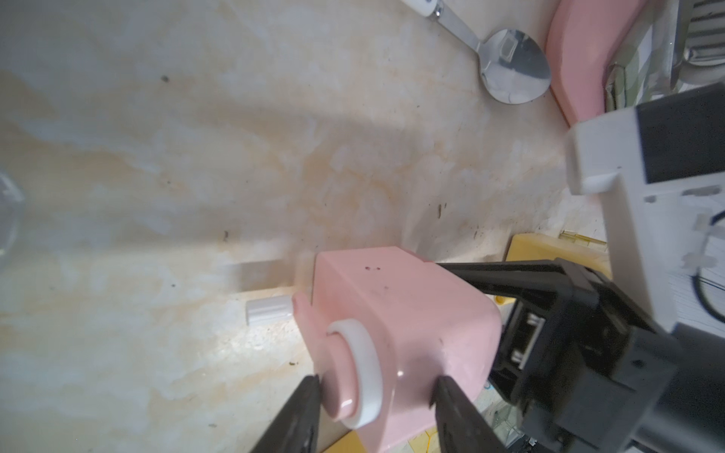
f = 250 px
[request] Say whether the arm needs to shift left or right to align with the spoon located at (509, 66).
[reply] right
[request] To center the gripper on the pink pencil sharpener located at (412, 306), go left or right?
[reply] right
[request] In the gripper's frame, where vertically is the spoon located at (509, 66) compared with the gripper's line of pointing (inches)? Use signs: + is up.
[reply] +4.1
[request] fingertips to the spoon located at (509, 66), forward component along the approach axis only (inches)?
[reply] 4.7
